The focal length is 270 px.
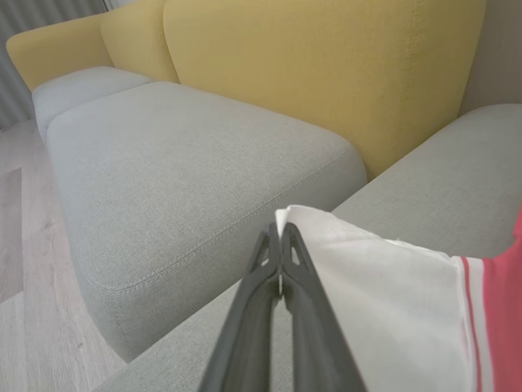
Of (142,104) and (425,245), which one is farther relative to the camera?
(142,104)

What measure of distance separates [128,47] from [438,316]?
1.952 meters

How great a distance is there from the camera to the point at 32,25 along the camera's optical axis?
2.462 metres

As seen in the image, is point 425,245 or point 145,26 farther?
point 145,26

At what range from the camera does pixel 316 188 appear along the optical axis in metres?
0.483

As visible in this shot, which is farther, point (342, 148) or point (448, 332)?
point (342, 148)

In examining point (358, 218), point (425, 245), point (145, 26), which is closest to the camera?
point (425, 245)

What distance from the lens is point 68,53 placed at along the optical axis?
200.7cm

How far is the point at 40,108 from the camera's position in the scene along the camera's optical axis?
4.485 ft

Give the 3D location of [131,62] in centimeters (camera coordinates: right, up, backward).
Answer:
(-79.9, 82.5, -170.5)

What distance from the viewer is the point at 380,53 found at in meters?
0.479

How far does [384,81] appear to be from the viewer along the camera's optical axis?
499 mm

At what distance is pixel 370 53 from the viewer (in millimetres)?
493

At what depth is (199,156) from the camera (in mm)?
538

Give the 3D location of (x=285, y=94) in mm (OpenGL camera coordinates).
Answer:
(68, 275, -728)

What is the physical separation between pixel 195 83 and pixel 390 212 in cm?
107.4

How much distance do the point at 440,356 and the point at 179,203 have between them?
386 mm

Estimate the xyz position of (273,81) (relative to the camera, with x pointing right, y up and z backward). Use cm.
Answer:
(3.6, 31.5, -74.3)

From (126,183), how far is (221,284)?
0.899 feet

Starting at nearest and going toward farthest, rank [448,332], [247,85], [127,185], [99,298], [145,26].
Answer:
[448,332] < [99,298] < [127,185] < [247,85] < [145,26]

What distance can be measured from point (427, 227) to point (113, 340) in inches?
17.24

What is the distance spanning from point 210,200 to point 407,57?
426 mm

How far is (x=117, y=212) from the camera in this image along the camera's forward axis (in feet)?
1.484
